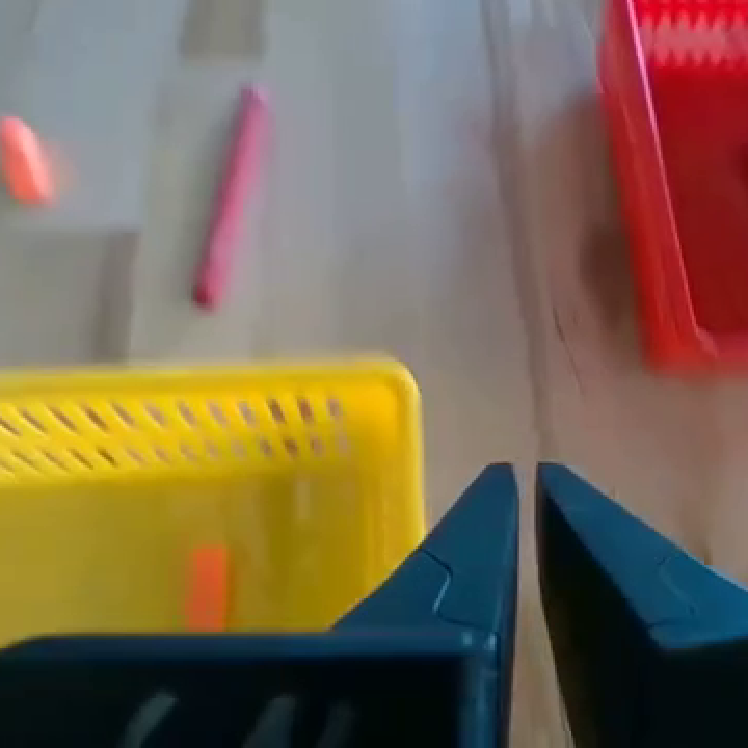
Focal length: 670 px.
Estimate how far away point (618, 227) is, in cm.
23.6
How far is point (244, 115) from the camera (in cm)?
23.3
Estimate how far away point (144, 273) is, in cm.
21.5
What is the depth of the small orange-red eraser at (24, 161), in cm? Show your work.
Real size ≈ 2.7 cm
Edges: (16, 118), (33, 202)
Size in pixels = √((33 - 16)² + (202 - 118)²) = 86 px
Distance = focal length × real size / size in pixels = 670 × 2.7 / 86 = 21.0 cm
